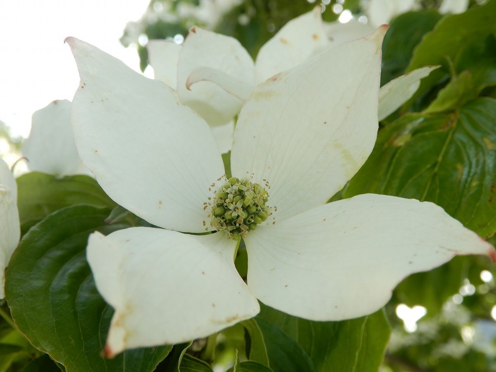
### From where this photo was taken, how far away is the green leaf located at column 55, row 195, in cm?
approximately 14.5 centimeters

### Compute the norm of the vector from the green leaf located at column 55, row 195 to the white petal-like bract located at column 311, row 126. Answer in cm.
approximately 6.4 centimeters

